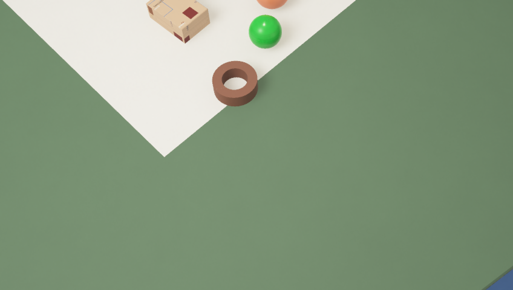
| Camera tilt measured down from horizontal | 61° |
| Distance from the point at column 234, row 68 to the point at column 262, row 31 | 2.3 inches |
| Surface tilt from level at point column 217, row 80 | 0° |
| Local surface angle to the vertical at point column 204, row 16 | 0° |
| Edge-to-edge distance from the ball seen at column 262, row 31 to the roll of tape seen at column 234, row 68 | 1.2 inches |
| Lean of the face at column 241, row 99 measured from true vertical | 1° |
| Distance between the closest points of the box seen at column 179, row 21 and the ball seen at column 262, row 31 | 2.4 inches |
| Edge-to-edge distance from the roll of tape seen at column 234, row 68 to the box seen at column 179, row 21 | 2.8 inches |
